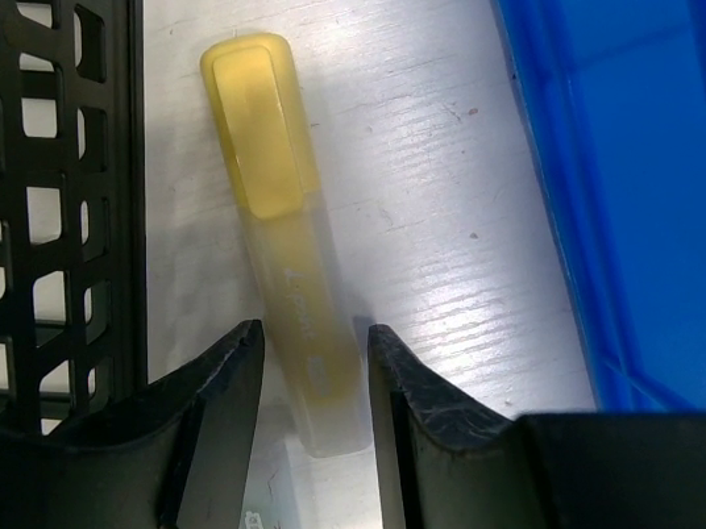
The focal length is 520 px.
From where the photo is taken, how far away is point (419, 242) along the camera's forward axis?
15.0cm

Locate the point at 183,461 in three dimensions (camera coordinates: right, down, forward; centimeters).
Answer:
(-2.4, 2.8, 7.2)

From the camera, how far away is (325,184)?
146 mm

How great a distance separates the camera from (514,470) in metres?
0.04

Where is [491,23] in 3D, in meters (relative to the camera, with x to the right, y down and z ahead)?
(0.037, -0.064, 0.139)

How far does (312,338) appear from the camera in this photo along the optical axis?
0.14 meters

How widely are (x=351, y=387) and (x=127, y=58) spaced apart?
0.11 metres

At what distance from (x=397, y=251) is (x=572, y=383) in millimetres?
69

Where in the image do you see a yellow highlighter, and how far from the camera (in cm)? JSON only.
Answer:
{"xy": [270, 178], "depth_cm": 13.0}

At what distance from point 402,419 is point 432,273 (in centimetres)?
7.6

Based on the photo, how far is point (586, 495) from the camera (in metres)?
0.03

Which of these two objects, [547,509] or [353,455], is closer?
[547,509]

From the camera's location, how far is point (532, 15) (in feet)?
0.41

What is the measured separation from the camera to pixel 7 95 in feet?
0.28

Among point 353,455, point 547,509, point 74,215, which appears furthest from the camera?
point 353,455

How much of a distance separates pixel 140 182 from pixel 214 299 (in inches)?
1.54

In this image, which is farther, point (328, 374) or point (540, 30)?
point (328, 374)

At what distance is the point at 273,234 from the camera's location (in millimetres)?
136
